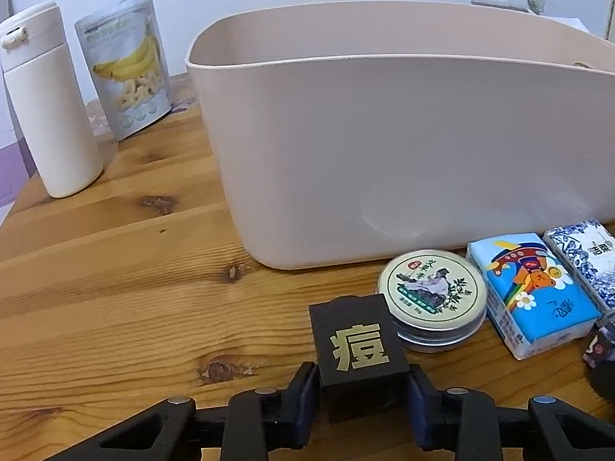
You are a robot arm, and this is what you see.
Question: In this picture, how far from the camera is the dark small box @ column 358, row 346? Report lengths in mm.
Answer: 140 mm

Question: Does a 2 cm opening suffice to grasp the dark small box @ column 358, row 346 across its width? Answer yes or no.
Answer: no

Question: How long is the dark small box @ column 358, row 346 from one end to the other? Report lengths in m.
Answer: 0.046 m

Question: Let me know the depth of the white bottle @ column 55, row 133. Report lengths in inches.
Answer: 9.8 in

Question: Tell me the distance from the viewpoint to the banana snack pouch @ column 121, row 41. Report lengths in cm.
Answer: 31.4 cm

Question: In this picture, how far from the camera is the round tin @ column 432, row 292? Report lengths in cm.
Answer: 18.1 cm

